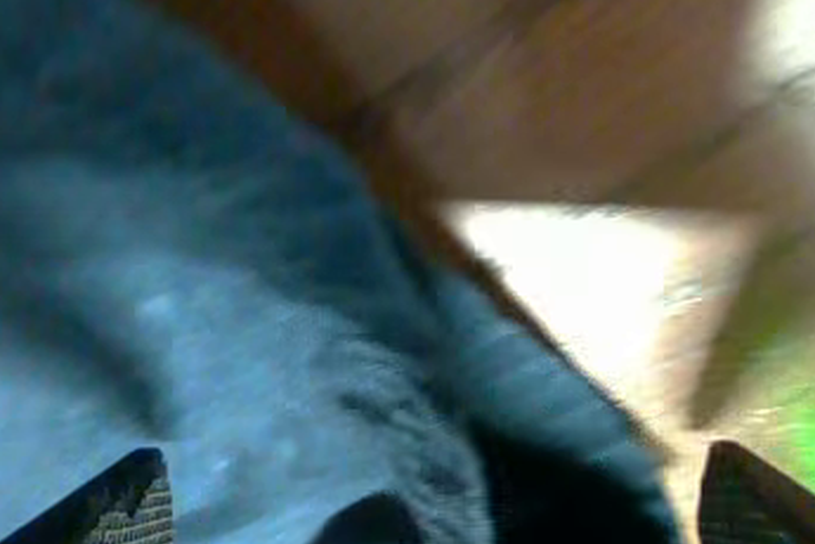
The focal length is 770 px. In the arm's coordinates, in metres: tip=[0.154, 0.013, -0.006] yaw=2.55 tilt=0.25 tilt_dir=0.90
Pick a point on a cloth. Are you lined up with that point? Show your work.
Cloth: at (36, 230)
Where the gripper would land: (430, 453)
Offset right in the image ~ -0.043 m
Offset up in the image ~ 0.035 m
Image right, in the arm's axes = (cos(yaw), sin(yaw)) = (cos(2.55), sin(2.55)) = (-0.830, 0.558)
Image up, in the arm's axes = (-sin(yaw), cos(yaw)) = (-0.558, -0.830)
Move = offset right * image right + offset up * image up = -0.043 * (-0.830, 0.558) + 0.035 * (-0.558, -0.830) = (0.016, -0.053) m
Target = tip + move = (0.154, 0.013) + (0.016, -0.053) = (0.170, -0.040) m
Length of the move = sqrt(0.016**2 + (-0.053)**2) = 0.055 m
Lined up (within 0.02 m)? 0.055 >= 0.02, so no
